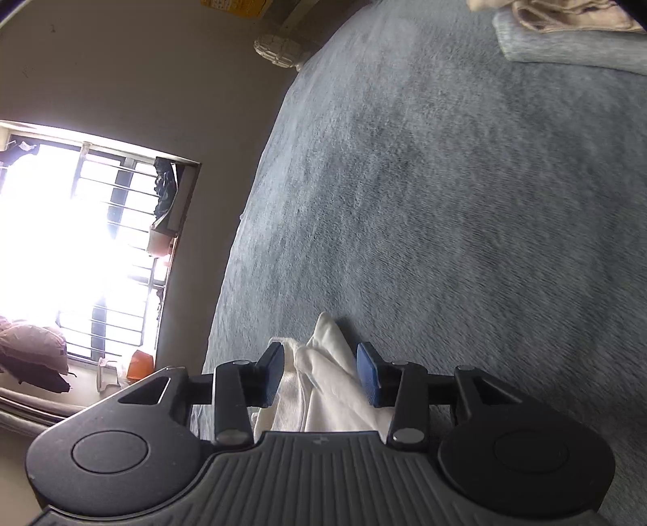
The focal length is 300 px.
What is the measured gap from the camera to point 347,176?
295 millimetres

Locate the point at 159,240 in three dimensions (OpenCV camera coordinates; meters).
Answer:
(-0.951, -0.223, 1.585)

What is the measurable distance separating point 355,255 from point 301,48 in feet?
2.287

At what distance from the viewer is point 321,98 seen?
16.24 inches

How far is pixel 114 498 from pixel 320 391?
210 millimetres

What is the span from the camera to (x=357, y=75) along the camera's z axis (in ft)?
1.090

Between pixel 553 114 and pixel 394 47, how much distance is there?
239 mm

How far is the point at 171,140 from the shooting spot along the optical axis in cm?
109.9

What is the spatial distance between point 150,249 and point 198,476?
184.9 cm

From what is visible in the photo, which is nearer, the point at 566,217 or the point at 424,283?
the point at 566,217

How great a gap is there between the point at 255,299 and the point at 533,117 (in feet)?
1.388

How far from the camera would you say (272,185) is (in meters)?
0.508

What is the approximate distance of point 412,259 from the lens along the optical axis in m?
0.195

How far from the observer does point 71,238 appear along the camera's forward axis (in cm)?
156.1

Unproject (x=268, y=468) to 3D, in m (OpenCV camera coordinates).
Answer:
(-0.009, 0.034, 0.046)

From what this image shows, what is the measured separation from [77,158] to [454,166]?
7.535 feet

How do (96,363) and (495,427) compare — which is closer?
(495,427)

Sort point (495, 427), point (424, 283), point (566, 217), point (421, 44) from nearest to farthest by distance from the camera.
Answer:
point (495, 427)
point (566, 217)
point (424, 283)
point (421, 44)

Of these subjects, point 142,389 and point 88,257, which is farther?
point 88,257

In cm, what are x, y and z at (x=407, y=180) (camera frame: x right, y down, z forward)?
(6.5, -7.4, 21.6)

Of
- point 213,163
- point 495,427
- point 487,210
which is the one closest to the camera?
point 495,427

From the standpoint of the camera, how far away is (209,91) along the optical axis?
1.075 m

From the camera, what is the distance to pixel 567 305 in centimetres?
10.0
